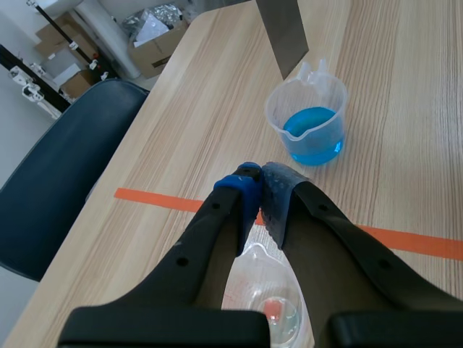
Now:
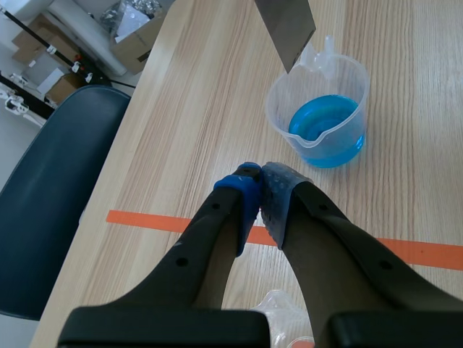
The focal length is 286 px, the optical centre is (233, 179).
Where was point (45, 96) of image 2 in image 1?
[60, 88]
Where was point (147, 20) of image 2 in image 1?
[167, 30]
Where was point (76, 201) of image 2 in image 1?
[86, 180]
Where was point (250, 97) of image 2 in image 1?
[254, 104]
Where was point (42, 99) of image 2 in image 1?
[57, 90]
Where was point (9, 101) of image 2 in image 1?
[27, 88]
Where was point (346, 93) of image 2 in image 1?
[334, 107]
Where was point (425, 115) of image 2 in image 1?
[393, 131]
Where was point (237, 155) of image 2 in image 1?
[237, 149]
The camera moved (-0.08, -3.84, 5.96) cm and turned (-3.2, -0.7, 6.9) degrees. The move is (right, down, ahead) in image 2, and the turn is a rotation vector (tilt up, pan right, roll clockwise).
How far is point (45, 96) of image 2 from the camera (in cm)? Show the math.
Same point in image 1: (60, 88)
Lens distortion: small
With the camera's turn undone = (60, 88) rotated by (3.2, 0.7, -6.9) degrees = (51, 93)
Parallax in x = 51 - 45 = 6 px, too small to triangulate
Estimated depth: about 173.1 cm
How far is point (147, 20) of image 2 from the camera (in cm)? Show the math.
Same point in image 1: (167, 30)
Lens distortion: small
With the camera's turn undone = (167, 30) rotated by (3.2, 0.7, -6.9) degrees = (150, 19)
Parallax in x = 150 - 147 = 3 px, too small to triangulate
Estimated depth: about 198.5 cm
